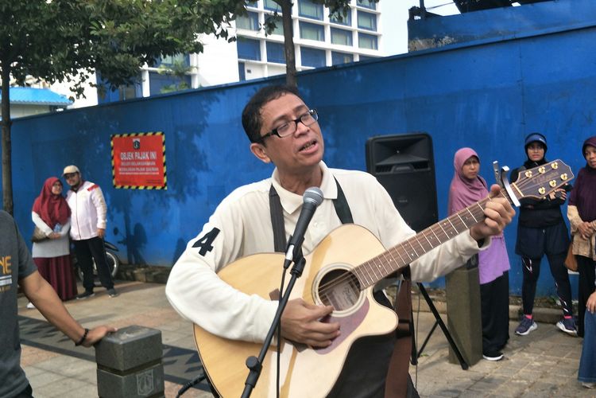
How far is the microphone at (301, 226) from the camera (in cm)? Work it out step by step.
Edge pixels: (315, 187), (287, 268)
Physical span parallel to the image plane ≈ 31.5 cm
Span in the image = √((315 - 287)² + (268 - 187)²) = 86 px
Focal length ≈ 590 px
Depth = focal length · physical span / span in the image = 590 · 31.5 / 86 = 216.1 cm
